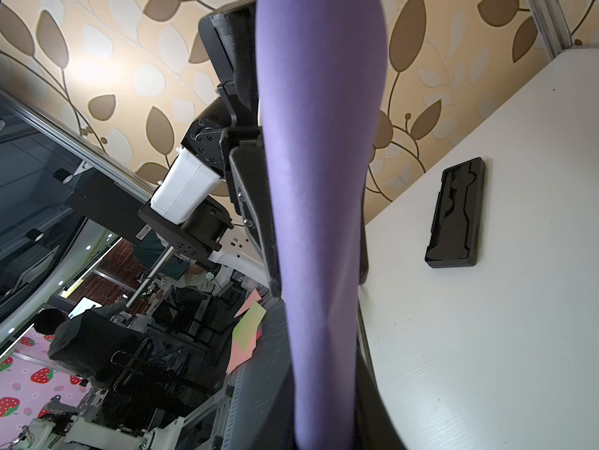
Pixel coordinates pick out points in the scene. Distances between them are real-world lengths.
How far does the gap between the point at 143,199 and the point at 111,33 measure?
394 millimetres

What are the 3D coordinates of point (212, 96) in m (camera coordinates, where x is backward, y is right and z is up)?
(-0.679, -0.224, 0.314)

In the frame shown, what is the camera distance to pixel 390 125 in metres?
0.69

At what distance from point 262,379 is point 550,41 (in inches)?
44.53

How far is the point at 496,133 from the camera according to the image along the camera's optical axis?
0.55 meters

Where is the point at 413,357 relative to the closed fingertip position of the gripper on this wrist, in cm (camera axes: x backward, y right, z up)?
(-33.7, 19.3, -16.9)

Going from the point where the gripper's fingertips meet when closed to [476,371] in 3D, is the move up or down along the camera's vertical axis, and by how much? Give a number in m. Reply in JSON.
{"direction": "down", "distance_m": 0.147}

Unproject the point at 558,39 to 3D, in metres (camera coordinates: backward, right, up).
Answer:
(-0.541, 0.627, 0.418)

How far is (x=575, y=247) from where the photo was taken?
32.0 centimetres

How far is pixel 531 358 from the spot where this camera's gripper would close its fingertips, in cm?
36.9

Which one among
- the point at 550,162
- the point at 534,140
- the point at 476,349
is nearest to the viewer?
the point at 476,349

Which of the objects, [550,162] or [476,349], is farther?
[550,162]

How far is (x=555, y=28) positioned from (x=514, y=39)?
0.257 ft

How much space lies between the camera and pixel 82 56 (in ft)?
2.14

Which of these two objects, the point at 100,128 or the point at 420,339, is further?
the point at 100,128

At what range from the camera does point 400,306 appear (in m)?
0.51

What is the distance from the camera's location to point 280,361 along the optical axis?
746 millimetres

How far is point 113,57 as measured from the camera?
64.9 cm

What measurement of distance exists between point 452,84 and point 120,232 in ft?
3.70

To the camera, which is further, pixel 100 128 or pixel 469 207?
pixel 100 128

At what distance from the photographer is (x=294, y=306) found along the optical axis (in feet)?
0.18

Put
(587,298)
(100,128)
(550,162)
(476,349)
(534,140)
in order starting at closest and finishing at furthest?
1. (587,298)
2. (476,349)
3. (550,162)
4. (534,140)
5. (100,128)

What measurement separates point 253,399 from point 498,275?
0.70 m

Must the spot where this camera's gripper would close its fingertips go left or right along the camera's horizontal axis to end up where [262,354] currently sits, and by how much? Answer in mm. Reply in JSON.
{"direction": "left", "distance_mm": 123}

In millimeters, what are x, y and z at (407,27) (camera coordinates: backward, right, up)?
(-577, 264, 446)

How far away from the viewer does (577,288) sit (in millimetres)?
295

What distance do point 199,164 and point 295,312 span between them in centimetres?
28.2
